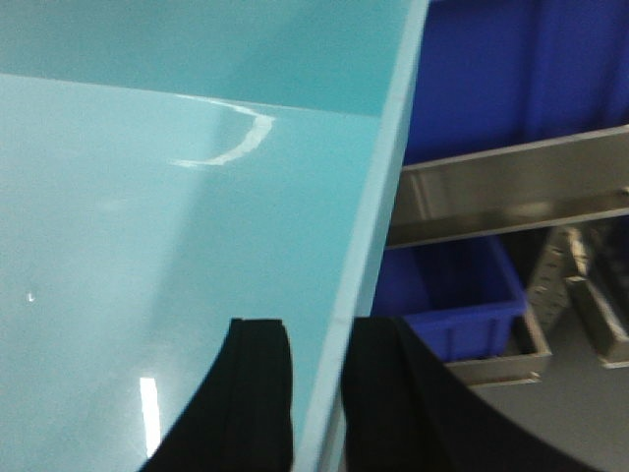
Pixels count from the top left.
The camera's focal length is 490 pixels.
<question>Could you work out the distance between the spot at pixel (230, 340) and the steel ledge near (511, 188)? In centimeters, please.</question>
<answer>41.3 cm</answer>
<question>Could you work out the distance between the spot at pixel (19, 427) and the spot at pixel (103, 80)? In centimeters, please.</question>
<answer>15.8 cm</answer>
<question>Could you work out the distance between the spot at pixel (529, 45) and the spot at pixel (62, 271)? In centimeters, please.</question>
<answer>34.8 cm</answer>
